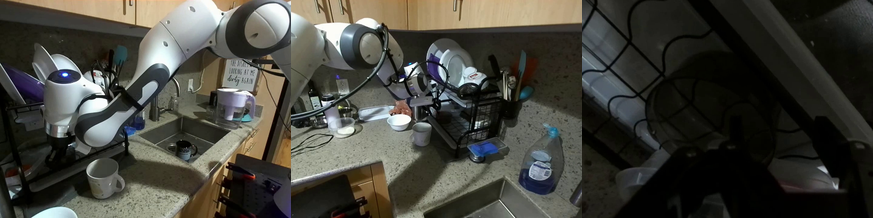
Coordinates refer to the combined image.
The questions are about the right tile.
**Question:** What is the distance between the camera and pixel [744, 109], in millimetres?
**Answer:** The depth is 227 millimetres.

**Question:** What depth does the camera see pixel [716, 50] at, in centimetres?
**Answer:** Its depth is about 19.9 centimetres.

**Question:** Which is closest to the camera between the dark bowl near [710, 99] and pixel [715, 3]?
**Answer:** The closer one is pixel [715, 3].

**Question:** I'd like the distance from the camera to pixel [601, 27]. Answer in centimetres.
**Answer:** Somewhere near 22.4 centimetres.

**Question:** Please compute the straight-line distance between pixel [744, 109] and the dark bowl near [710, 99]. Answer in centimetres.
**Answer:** They're about 3.3 centimetres apart.

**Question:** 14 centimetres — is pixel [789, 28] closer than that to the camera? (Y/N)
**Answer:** N.

